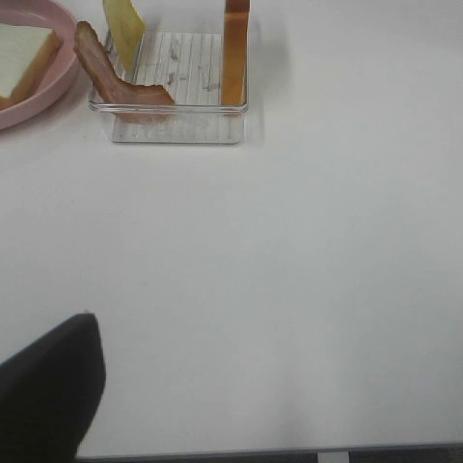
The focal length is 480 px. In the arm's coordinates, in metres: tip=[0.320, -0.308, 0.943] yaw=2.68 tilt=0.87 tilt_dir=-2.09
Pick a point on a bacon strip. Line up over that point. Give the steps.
Bacon strip: pixel (115, 91)
Going straight down, the gripper lands at: (250, 427)
Error right in the image ≈ -0.124 m
Error up in the image ≈ 0.274 m
Image right, in the arm's axes = (cos(yaw), sin(yaw)) = (cos(2.68), sin(2.68)) = (-0.895, 0.445)
Image up, in the arm's axes = (-sin(yaw), cos(yaw)) = (-0.445, -0.895)
Move = error right × image right + error up × image up = -0.124 × (-0.895, 0.445) + 0.274 × (-0.445, -0.895) = (-0.011, -0.300) m
New position = tip + move = (0.320, -0.308) + (-0.011, -0.300) = (0.309, -0.608) m
Distance to move = √((-0.011)² + (-0.300)²) = 0.300 m
Lined up already (within 0.02 m)? 0.300 ≥ 0.02, so no
